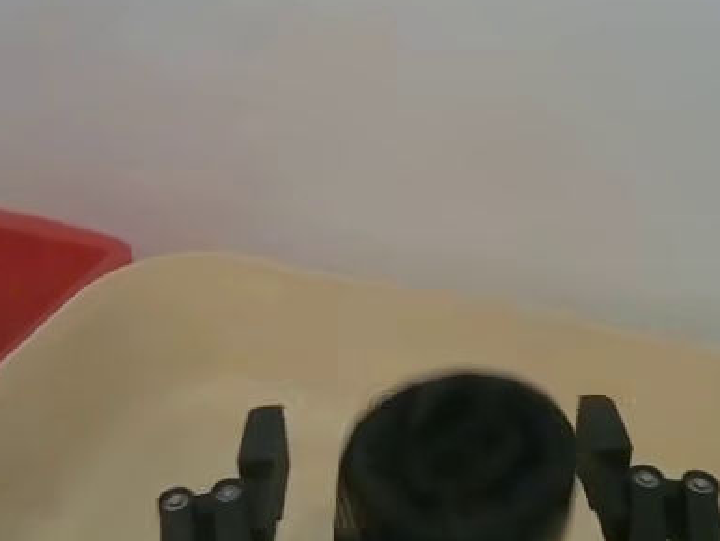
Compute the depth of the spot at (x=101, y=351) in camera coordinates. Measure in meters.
0.328 m.
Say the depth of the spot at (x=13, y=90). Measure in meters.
0.414 m.
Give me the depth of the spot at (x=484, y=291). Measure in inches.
I'd say 15.3 in.
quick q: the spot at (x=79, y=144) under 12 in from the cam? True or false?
false
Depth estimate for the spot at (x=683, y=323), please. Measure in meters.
It's roughly 0.362 m from the lens.
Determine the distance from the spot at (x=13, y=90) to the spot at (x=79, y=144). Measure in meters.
~0.045 m
